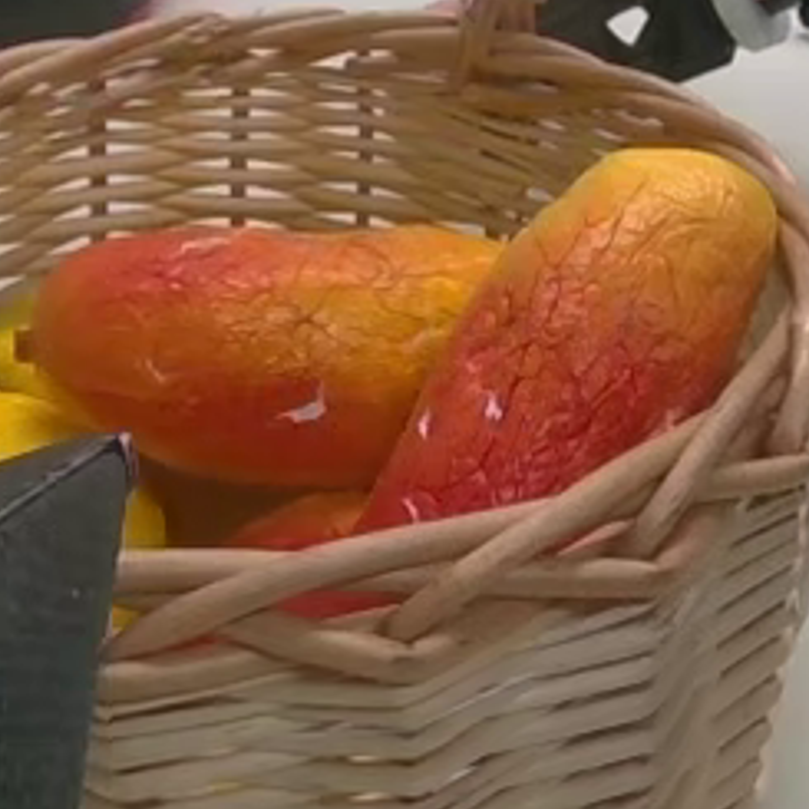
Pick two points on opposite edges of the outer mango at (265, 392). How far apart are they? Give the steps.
Real size ≈ 4.5 cm
Opposite edges: (265, 232), (265, 483)
Apparent size = 483 − 232 = 251 px
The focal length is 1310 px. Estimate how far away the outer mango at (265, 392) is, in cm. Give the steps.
Distance = focal length × real size ÷ apparent size = 1310 × 4.5 ÷ 251 = 23.5 cm
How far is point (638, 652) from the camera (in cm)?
15.5
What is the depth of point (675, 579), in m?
0.15
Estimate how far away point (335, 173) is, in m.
0.31
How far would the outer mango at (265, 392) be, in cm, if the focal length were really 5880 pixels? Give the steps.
Distance = focal length × real size ÷ apparent size = 5880 × 4.5 ÷ 251 = 105.4 cm
